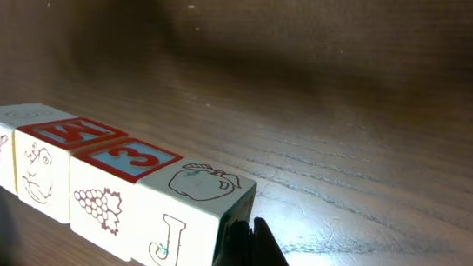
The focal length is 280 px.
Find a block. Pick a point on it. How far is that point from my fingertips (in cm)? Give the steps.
Where the fingertips would meet: pixel (242, 243), depth ≈ 9.5 cm
Block: pixel (49, 141), depth ≈ 11.1 cm
Ahead = object depth - fingertip depth = 11.1 - 9.5 = 1.6 cm
Right of the fingertips ≈ -7.6 cm
Down from the fingertips ≈ -3.4 cm
Distance = √(ahead² + right² + down²) = √(1.6² + (-7.6)² + (-3.4)²) = 8.5 cm
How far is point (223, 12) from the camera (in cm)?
19.9
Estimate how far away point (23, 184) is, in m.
0.117
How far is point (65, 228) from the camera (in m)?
0.290
